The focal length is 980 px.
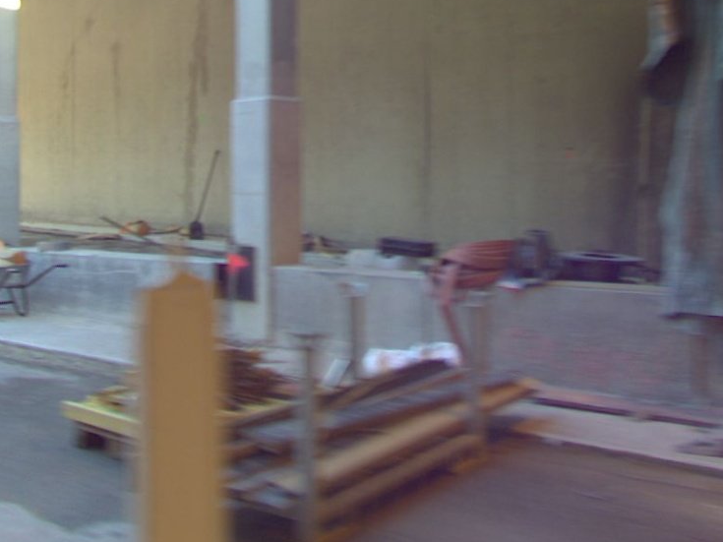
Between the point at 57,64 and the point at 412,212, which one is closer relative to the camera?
the point at 412,212

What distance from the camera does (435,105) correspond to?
41.7 ft

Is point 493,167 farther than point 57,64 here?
No

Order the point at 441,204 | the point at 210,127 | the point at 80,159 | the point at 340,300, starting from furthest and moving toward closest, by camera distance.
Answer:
the point at 80,159 > the point at 210,127 > the point at 441,204 > the point at 340,300

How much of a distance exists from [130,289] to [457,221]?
4.87 meters

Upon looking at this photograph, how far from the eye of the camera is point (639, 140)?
11.2 meters

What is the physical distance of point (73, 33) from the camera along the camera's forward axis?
16.7m

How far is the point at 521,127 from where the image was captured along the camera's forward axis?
12.0 m

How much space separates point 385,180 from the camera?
520 inches

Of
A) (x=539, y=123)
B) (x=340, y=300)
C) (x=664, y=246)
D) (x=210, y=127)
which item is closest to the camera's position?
(x=340, y=300)

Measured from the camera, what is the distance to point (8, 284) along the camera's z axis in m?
9.45

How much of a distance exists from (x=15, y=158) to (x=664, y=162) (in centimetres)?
718

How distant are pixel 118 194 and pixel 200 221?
191cm

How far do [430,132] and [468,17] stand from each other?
1.51 meters

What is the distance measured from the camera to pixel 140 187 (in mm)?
16007

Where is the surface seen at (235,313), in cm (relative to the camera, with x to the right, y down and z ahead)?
(-109, 34, 847)

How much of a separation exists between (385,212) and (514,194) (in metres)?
1.94

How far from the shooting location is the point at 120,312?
937 cm

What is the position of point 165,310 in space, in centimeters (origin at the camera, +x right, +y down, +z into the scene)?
(-181, 34, 901)

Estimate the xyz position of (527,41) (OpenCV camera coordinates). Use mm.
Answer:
(2011, -2718, 11871)

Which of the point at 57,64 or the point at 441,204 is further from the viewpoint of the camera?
the point at 57,64

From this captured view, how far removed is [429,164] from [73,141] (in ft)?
24.0

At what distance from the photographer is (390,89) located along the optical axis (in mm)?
13070
